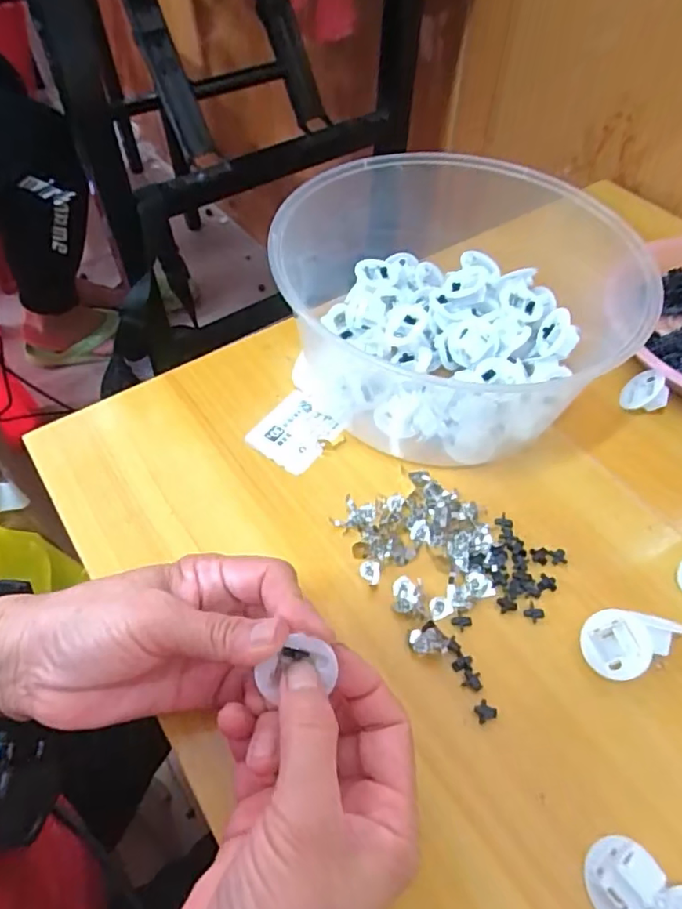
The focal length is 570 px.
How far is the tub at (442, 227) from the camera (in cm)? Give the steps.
Endpoints: (278, 291), (663, 291)
Actual size: about 26.9 cm
Size in pixels = 663 - 278 = 385 px
Depth = focal length * actual size / size in pixels = 570 * 26.9 / 385 = 39.8 cm
